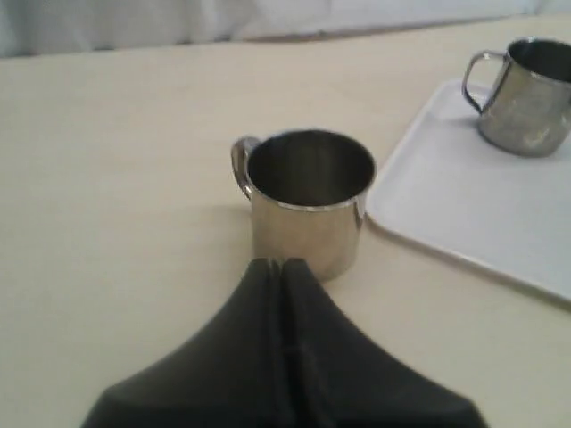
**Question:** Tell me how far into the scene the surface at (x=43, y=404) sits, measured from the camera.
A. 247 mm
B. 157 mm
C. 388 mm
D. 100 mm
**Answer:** A

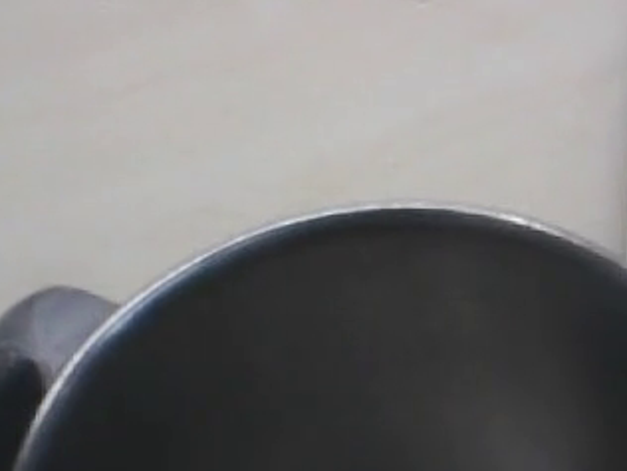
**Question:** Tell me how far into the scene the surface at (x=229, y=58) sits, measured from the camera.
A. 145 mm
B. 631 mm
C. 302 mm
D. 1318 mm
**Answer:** C

